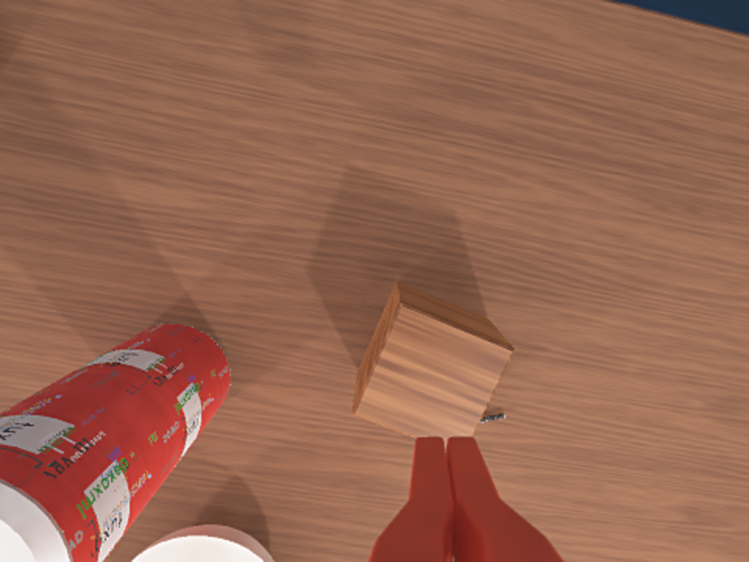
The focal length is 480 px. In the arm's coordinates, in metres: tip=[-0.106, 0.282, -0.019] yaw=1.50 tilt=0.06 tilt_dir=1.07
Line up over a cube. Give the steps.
Cube: pixel (429, 367)
Going straight down, the gripper lands at: (424, 381)
Gap right in the picture ≈ 0.003 m
Gap up in the picture ≈ 0.006 m
Picture right, in the arm's axes = (cos(yaw), sin(yaw)) = (cos(1.50), sin(1.50)) = (0.071, 0.997)
Picture up, in the arm's axes = (-sin(yaw), cos(yaw)) = (-0.997, 0.071)
Move = gap right · picture right + gap up · picture up = 0.003 · (0.071, 0.997) + 0.006 · (-0.997, 0.071) = (-0.006, 0.003) m
Target = tip + move = (-0.106, 0.282) + (-0.006, 0.003) = (-0.112, 0.285) m
Distance to move = √((-0.006)² + 0.003²) = 0.007 m
Already lined up (within 0.02 m)? 0.007 < 0.02, so yes
